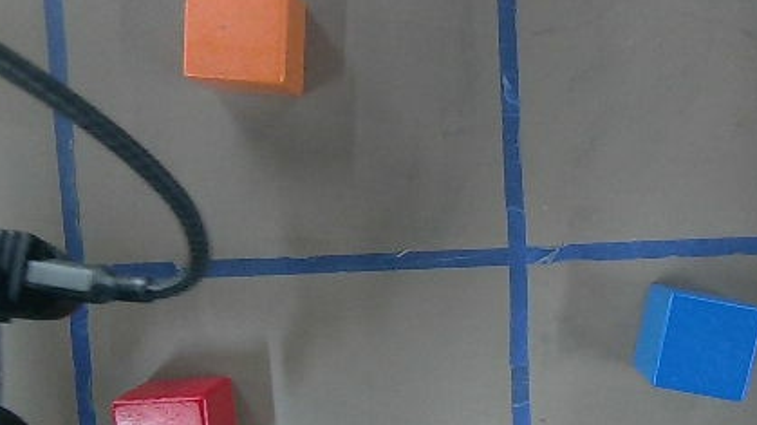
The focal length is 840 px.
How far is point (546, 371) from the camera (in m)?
0.475
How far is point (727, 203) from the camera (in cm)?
46.3
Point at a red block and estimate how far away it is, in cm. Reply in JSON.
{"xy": [167, 413], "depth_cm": 42.6}
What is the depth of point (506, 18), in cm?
45.1
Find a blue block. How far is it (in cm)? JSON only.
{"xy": [698, 344], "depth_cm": 42.3}
